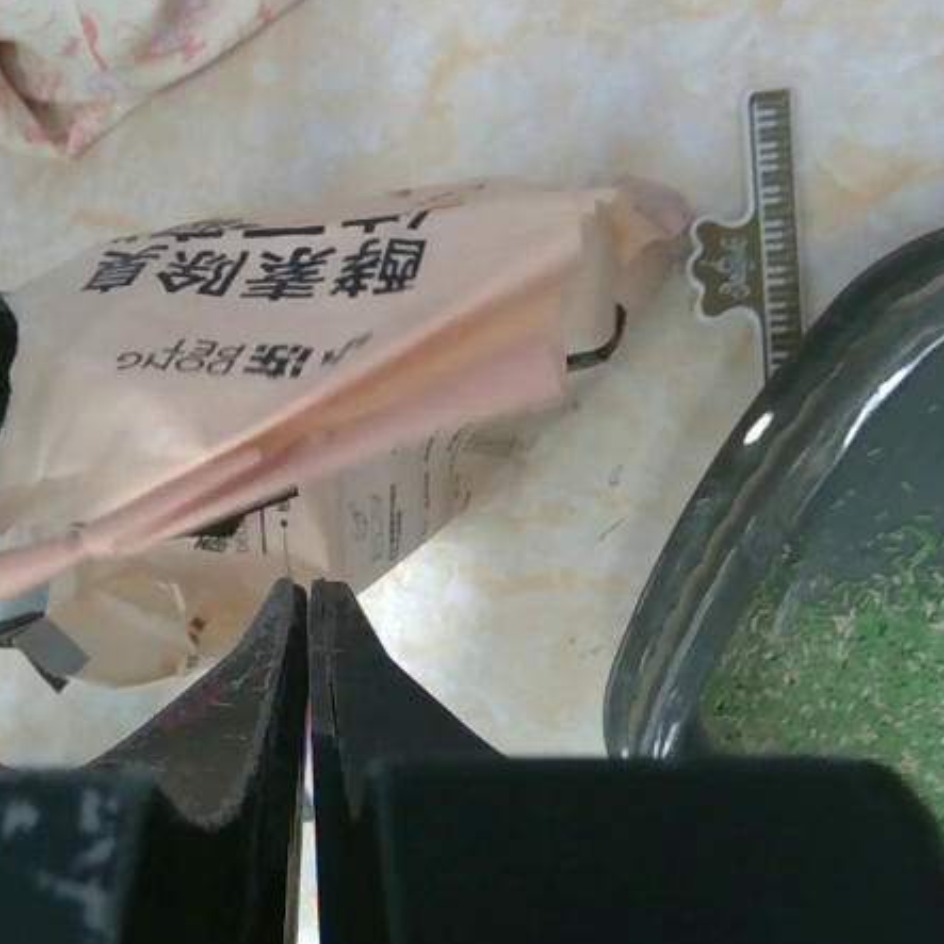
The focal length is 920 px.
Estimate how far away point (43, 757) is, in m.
0.614
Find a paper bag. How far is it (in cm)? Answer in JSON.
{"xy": [254, 363], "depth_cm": 21.0}
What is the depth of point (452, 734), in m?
0.085
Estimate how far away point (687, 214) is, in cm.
38.5
